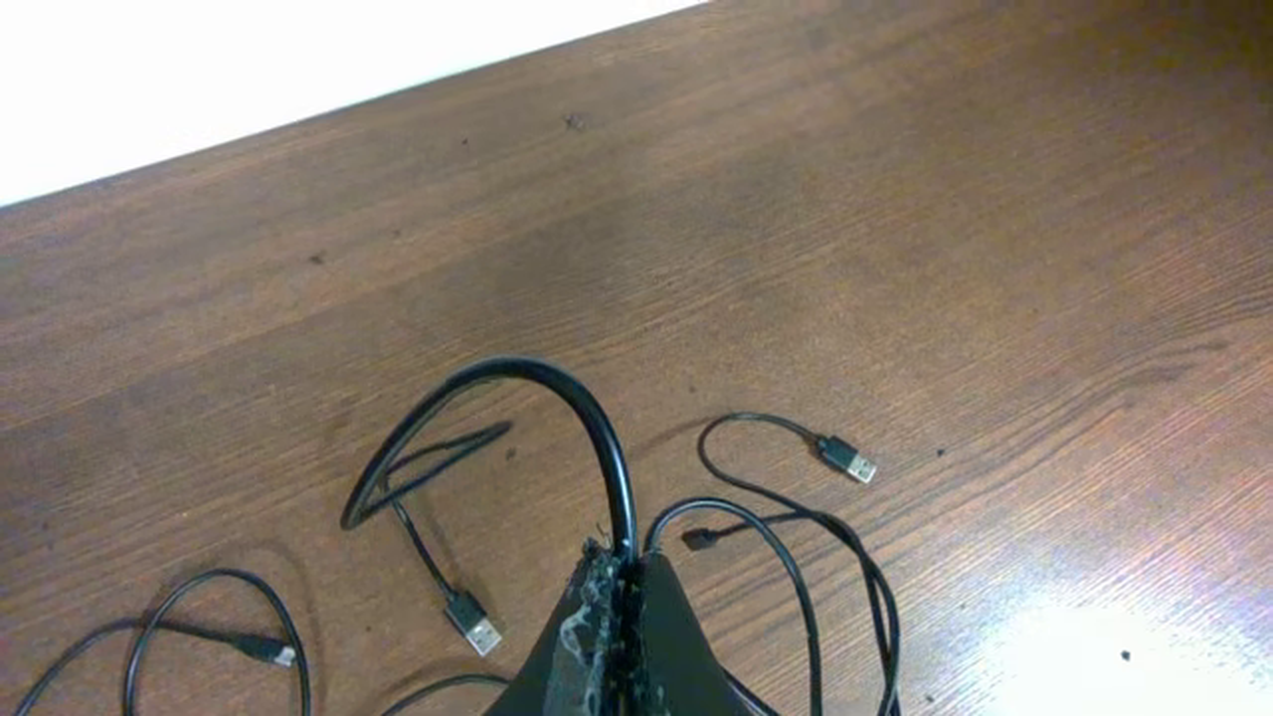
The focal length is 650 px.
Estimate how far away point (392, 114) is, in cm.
44.2
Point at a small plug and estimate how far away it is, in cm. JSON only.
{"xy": [466, 613], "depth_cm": 31.1}
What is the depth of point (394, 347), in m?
0.369
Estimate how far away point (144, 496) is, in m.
0.322
